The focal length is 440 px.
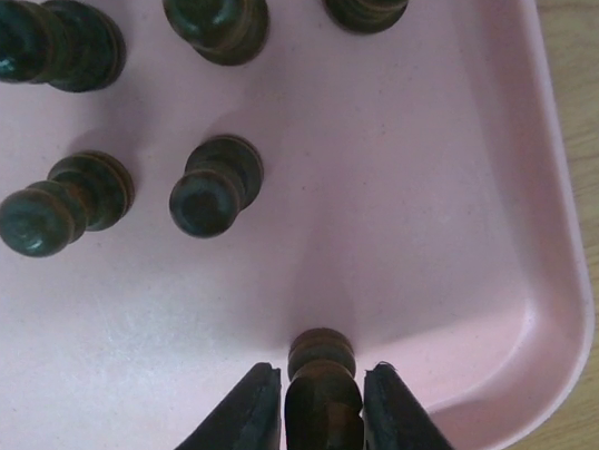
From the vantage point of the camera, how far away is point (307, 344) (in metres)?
0.102

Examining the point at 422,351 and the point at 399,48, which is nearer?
the point at 399,48

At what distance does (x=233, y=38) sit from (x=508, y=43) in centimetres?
5.1

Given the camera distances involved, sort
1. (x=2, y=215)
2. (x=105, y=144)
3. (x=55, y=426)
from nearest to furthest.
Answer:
(x=2, y=215) < (x=105, y=144) < (x=55, y=426)

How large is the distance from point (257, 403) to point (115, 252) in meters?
0.051

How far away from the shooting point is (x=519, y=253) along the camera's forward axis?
99mm

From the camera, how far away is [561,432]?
12.1cm

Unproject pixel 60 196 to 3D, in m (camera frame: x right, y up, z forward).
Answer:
(-0.039, 0.005, 0.073)

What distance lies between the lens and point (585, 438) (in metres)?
0.121

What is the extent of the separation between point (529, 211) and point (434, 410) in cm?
5.9

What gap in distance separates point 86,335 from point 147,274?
2.3 centimetres

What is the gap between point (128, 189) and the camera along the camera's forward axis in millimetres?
92

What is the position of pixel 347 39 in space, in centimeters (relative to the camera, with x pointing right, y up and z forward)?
(0.9, 3.6, 8.4)

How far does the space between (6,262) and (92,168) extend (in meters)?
0.035

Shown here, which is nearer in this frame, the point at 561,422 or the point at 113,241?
the point at 113,241

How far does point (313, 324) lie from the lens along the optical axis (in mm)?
105

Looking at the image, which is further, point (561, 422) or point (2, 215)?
point (561, 422)

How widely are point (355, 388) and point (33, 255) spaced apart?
0.205 feet

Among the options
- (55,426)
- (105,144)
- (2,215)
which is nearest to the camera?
(2,215)

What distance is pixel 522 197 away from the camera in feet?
0.306

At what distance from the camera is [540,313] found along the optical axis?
0.102 metres

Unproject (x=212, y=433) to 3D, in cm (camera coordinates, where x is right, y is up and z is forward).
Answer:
(-1.2, -2.9, 6.0)

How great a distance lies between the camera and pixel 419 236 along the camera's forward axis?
0.098 metres
